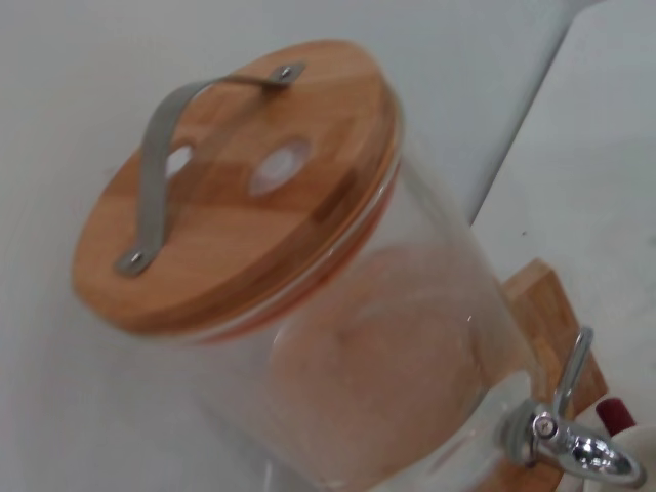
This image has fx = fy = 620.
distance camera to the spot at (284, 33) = 439 mm
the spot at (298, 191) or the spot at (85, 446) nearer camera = the spot at (298, 191)
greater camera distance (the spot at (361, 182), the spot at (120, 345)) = the spot at (120, 345)
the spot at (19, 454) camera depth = 311 mm
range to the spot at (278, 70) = 273 mm
